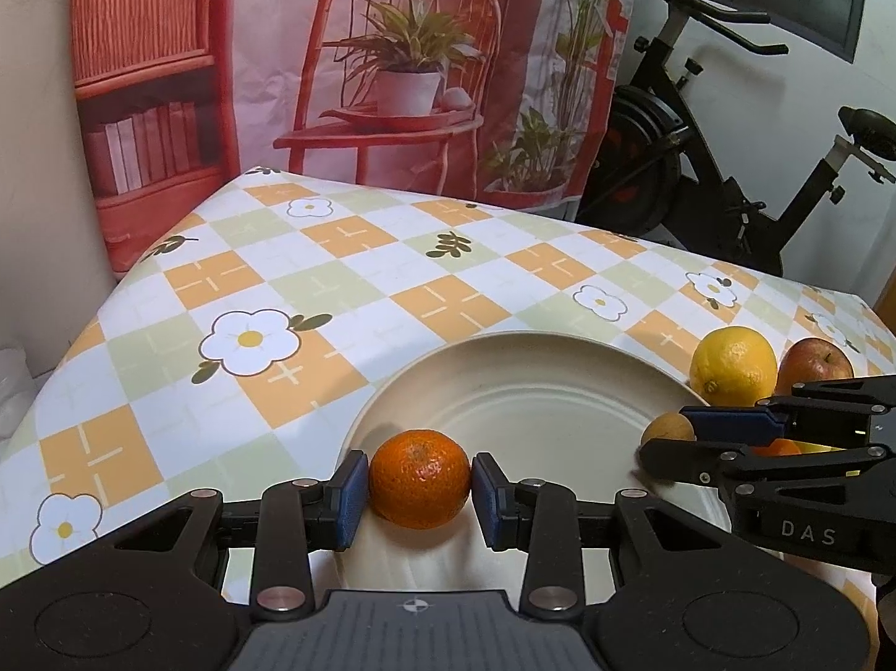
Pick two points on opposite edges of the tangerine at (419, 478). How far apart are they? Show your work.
Physical size ~ 3.4 cm
Edges: (419, 429), (419, 528)
Size in the image = 528 - 429 = 99 px
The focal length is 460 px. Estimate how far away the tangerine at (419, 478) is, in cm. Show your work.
Distance = focal length * physical size / size in the image = 460 * 3.4 / 99 = 15.8 cm
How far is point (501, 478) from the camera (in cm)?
12.5
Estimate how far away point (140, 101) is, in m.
0.439
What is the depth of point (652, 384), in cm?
21.9
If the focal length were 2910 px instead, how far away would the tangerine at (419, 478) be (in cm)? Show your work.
Distance = focal length * physical size / size in the image = 2910 * 3.4 / 99 = 99.9 cm
